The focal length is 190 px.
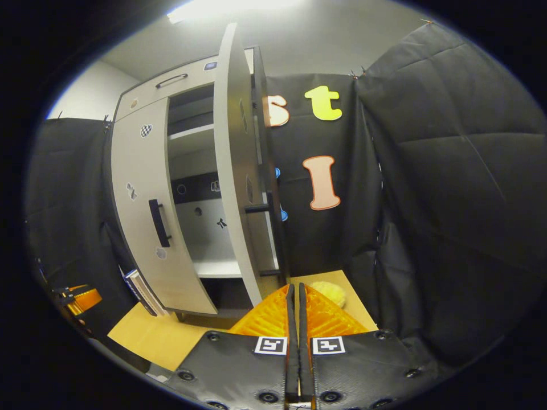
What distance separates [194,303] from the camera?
0.602 meters

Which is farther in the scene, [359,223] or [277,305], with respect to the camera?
[359,223]

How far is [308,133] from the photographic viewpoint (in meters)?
0.878

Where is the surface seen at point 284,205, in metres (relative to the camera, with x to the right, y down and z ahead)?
(0.053, 0.005, 0.919)

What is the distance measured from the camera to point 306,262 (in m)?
0.969

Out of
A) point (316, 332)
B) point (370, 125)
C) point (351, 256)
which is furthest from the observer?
point (351, 256)

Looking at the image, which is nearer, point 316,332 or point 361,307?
point 316,332

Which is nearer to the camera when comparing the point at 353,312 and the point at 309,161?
the point at 353,312

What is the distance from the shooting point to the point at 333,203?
3.009 feet

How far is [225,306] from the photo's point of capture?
25.86 inches

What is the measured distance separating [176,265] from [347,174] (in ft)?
3.029

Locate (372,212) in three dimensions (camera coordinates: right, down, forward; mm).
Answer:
(516, 41, 859)

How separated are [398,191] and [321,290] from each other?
59.3 centimetres

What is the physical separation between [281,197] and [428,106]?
81.2 cm

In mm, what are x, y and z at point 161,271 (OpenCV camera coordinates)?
(-441, 279, 567)

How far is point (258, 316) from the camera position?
3.32 inches

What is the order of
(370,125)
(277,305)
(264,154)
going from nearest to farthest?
(277,305) → (264,154) → (370,125)

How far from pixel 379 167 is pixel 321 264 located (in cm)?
68.8

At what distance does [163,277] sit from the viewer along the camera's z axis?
0.572m

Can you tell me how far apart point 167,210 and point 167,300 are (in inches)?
18.30

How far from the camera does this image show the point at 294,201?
3.010 feet

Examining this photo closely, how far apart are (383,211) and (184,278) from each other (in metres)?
0.982

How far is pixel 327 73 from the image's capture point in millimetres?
842
